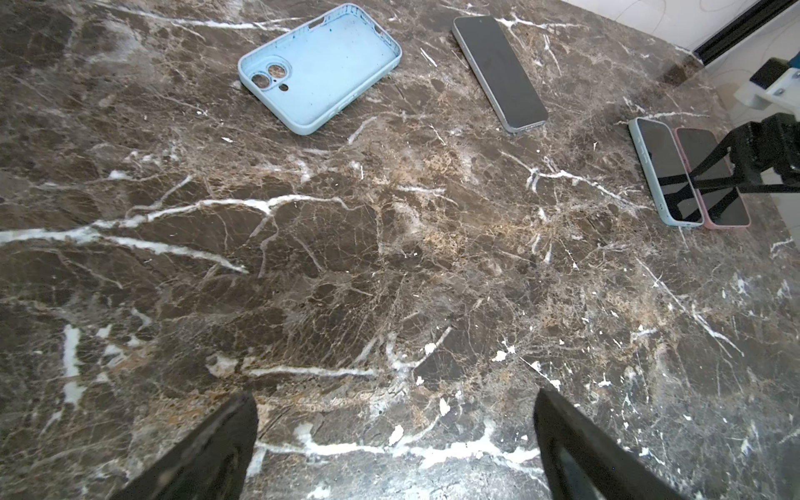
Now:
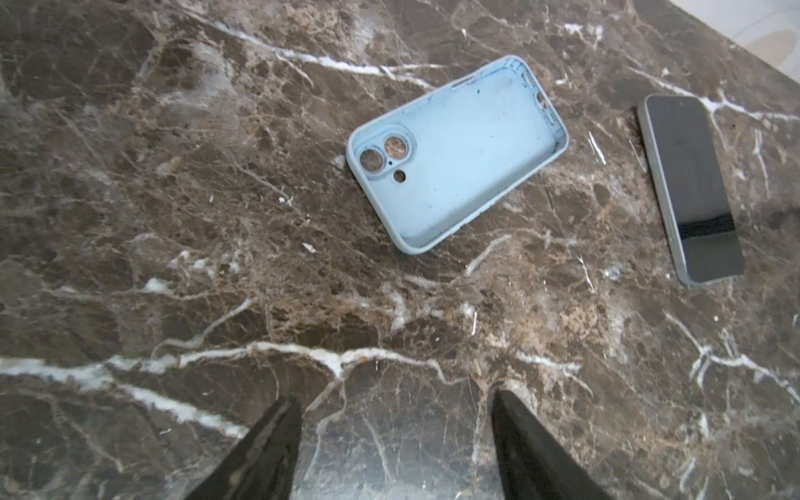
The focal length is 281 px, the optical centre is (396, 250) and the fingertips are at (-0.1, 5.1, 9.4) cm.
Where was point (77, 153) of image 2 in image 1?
[33, 99]
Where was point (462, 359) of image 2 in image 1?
[357, 194]
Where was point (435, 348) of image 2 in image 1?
[336, 190]
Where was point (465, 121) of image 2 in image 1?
[324, 49]
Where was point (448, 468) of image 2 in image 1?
[362, 259]
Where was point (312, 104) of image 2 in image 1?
[207, 51]
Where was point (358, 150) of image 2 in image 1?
[248, 74]
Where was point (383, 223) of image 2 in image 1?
[278, 117]
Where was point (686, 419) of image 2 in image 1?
[529, 212]
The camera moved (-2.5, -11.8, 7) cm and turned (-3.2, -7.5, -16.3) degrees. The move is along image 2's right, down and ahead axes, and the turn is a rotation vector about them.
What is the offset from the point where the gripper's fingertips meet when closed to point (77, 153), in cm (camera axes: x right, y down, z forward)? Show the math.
Same point in image 1: (33, 99)
Lens distortion: small
Without the rotation = (33, 99) rotated by (3.2, 7.5, 16.3) degrees = (156, 17)
Disparity in y = 17 - 153 = -136 px
Pixels from centre = 17 - 250 = -233 px
Depth = (focal length × move down - pixels from centre × move ahead) / disparity = (281 × (-11.8) - (-233) × 7) / (-136) = (-3315.8 - (-1631)) / (-136) = -1684.8 / (-136) = 12.4 cm
Right of the camera ≈ -14.1 cm
Down from the camera ≈ -4.0 cm
Offset = (right, down, depth) - fingertips = (-14.1, -4.0, 12.4) - (-0.1, 5.1, 9.4) = (-14.0, -9.1, 3.0) cm
Between the fingers? no
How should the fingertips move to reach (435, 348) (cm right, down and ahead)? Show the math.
Same point in image 1: (336, 190)
Lens distortion: small
Without the rotation = (336, 190) rotated by (3.2, 7.5, 16.3) degrees = (394, 165)
Disparity in y = 165 - 348 = -183 px
Pixels from centre = 165 - 250 = -85 px
Depth = (focal length × move down - pixels from centre × move ahead) / disparity = (281 × (-11.8) - (-85) × 7) / (-183) = (-3315.8 - (-595)) / (-183) = -2720.8 / (-183) = 14.9 cm
Right of the camera ≈ 2.1 cm
Down from the camera ≈ 4.9 cm
Offset = (right, down, depth) - fingertips = (2.1, 4.9, 14.9) - (-0.1, 5.1, 9.4) = (2.2, -0.2, 5.5) cm
Between the fingers? no
